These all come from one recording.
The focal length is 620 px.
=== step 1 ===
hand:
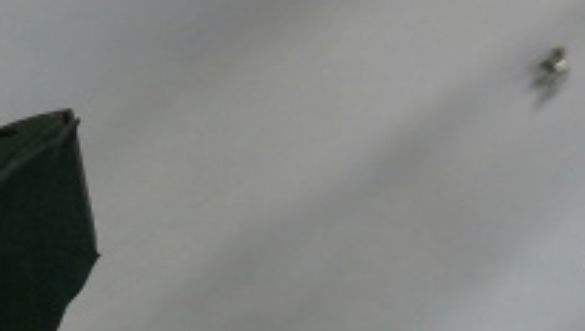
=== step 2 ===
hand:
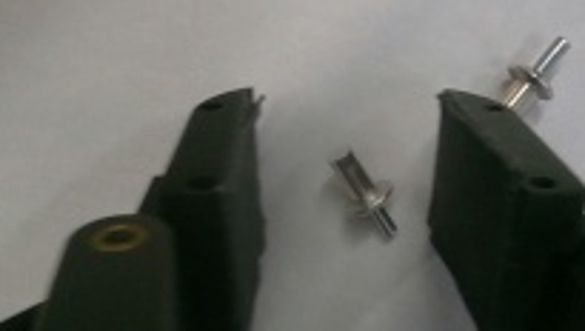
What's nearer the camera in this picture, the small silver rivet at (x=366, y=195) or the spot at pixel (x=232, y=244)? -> The spot at pixel (x=232, y=244)
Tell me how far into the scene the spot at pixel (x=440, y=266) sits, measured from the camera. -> 10.7 centimetres
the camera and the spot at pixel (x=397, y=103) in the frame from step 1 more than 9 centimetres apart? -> Yes
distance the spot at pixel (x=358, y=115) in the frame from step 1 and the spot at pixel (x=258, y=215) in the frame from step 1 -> 4.2 centimetres
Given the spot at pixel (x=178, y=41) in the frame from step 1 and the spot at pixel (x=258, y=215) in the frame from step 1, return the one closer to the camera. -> The spot at pixel (x=258, y=215) in the frame from step 1
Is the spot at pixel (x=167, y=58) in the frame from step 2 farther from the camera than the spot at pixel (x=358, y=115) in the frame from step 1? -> No
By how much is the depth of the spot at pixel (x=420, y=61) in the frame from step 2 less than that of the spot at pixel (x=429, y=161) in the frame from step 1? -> 5.9 centimetres
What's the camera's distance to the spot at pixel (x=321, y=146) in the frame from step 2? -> 11.2 centimetres
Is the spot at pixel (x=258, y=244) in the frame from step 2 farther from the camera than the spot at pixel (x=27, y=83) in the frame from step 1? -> No
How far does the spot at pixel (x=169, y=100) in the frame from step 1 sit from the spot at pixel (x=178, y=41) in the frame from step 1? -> 2.1 centimetres
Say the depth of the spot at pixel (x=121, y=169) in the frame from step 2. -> 11.1 centimetres
